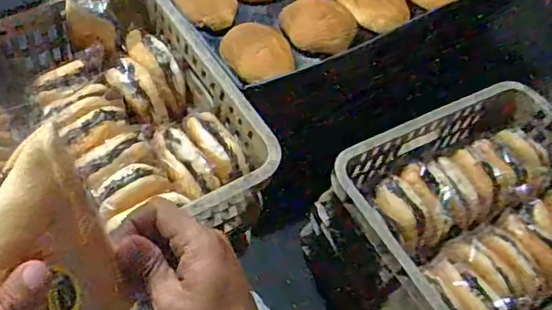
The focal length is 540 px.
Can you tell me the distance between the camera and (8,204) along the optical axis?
0.281 meters

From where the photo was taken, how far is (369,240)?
85.7 cm

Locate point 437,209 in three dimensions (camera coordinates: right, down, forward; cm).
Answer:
(25.5, 8.8, 94.6)

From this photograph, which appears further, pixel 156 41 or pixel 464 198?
pixel 464 198

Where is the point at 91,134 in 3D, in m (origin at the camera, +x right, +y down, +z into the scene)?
(-0.253, -0.028, 0.715)

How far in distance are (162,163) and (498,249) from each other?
1.827ft

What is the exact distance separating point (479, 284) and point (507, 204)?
162mm

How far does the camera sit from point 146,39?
0.837 metres

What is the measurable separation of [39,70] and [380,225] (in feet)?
1.908

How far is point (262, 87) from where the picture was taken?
1.023m

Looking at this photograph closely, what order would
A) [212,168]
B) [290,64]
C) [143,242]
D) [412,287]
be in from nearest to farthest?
1. [143,242]
2. [212,168]
3. [412,287]
4. [290,64]

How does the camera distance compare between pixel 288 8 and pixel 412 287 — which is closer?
pixel 412 287

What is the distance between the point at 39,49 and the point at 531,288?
2.793ft

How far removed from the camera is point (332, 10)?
1.087m

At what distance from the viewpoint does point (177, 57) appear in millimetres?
826

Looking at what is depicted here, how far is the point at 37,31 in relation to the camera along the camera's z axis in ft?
2.646

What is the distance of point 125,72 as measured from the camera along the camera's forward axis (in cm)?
78.8

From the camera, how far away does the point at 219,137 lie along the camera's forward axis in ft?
2.470

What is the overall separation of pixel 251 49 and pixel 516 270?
57.0 cm

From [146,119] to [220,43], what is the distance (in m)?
0.316

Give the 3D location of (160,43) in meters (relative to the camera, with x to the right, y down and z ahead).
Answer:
(-0.183, -0.175, 0.835)

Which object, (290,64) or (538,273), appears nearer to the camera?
(538,273)

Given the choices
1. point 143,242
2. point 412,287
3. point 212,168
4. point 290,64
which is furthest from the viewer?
point 290,64
